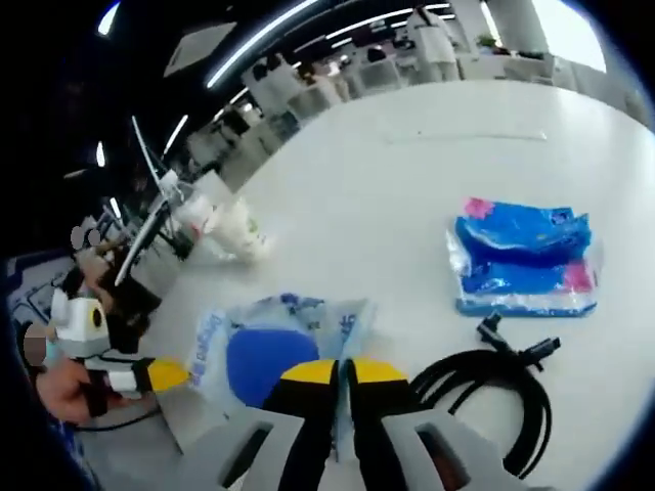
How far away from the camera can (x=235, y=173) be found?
12.183 ft

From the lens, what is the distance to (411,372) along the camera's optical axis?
0.12 metres

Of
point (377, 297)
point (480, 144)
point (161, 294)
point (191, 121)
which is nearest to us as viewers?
point (377, 297)

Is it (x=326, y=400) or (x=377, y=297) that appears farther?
(x=377, y=297)

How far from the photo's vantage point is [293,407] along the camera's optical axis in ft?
0.20

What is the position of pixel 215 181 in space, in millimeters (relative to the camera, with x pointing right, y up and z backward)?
(-1081, 651, -1620)

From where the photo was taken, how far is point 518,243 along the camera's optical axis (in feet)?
0.39

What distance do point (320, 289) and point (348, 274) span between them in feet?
0.10

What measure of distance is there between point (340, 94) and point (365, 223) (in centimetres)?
231.9

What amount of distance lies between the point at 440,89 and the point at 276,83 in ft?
8.03

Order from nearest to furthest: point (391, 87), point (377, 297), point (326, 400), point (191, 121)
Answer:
1. point (326, 400)
2. point (377, 297)
3. point (391, 87)
4. point (191, 121)

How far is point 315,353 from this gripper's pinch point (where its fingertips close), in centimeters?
3.1

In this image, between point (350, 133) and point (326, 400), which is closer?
point (326, 400)

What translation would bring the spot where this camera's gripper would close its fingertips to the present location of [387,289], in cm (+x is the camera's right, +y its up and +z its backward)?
(3.0, 2.6, -4.7)

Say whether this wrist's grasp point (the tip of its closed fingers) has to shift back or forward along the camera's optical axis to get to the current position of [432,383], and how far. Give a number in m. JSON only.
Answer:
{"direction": "back", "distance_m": 0.020}

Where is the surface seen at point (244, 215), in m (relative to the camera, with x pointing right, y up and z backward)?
(-0.117, 0.050, -0.250)

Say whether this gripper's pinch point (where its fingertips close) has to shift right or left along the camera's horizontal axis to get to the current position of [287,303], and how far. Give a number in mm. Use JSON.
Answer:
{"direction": "left", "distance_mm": 55}

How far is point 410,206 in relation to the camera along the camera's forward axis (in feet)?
0.73

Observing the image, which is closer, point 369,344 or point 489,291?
point 489,291

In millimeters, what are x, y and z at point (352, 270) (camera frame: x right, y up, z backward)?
(14, -15, -204)

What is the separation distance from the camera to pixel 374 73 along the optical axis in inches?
64.37

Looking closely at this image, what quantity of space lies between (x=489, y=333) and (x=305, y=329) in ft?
0.42

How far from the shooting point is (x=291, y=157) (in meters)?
0.55

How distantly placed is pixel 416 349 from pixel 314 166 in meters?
0.39

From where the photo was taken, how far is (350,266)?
20.8 centimetres

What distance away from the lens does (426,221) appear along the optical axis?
0.20 meters

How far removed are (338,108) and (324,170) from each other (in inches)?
25.16
